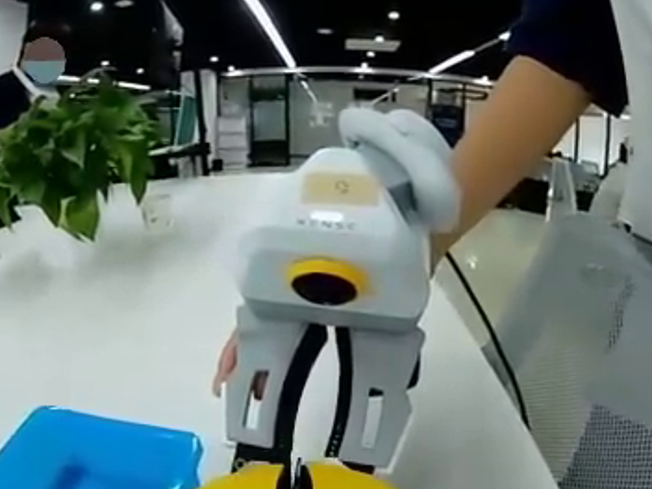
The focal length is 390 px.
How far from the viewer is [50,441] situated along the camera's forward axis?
0.604ft

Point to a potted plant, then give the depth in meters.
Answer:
(62,158), 0.475 meters

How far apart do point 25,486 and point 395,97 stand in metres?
5.714

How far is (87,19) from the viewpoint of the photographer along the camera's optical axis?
3.066 metres

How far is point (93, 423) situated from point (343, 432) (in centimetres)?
15.4

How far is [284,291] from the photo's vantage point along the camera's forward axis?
156 mm

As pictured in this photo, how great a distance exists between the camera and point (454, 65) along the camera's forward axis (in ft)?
17.258

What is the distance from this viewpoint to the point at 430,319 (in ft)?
1.418

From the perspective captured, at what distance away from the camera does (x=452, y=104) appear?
5.370 m

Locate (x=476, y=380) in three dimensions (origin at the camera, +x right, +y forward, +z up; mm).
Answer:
(139, 320, -119)

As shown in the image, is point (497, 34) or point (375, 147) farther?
point (497, 34)

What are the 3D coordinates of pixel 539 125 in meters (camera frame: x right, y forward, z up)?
(0.165, 0.259, 0.095)

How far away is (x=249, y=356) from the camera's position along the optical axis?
173 mm

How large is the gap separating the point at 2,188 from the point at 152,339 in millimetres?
394

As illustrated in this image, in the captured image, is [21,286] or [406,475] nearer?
[406,475]

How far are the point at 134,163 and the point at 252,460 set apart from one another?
0.557 meters

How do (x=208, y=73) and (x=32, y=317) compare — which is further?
(x=208, y=73)

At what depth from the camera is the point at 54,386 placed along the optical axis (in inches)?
11.04
